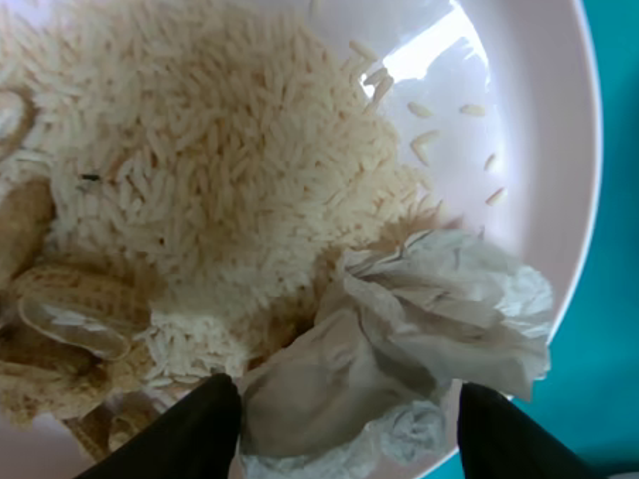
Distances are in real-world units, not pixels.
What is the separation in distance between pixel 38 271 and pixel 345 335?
0.064 metres

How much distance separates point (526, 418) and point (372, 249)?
0.179 feet

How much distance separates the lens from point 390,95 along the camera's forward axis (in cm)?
10.6

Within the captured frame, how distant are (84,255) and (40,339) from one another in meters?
0.023

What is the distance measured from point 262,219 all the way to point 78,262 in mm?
41

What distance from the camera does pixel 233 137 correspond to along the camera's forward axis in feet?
0.338

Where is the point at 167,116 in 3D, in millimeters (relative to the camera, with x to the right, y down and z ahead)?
(-33, -27, 101)

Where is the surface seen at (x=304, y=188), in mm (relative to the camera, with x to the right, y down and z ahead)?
(-3, -12, 107)

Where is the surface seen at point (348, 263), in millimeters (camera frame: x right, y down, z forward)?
(7, 6, 112)

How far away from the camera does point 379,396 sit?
88 mm

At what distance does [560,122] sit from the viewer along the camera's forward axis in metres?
0.098

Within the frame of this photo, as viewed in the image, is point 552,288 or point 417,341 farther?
point 552,288

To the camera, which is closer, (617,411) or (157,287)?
(157,287)

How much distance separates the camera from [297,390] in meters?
0.089

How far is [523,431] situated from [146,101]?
96mm

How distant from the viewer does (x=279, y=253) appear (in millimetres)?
110

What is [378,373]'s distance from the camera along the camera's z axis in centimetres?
8.8

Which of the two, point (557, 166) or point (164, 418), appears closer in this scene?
point (164, 418)

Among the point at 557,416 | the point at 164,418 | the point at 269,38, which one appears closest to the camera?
the point at 164,418

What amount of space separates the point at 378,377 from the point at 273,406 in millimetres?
21

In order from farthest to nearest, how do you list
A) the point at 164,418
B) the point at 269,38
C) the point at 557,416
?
the point at 557,416 > the point at 269,38 > the point at 164,418

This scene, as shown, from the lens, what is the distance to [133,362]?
11.5 cm

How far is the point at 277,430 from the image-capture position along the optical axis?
0.290ft
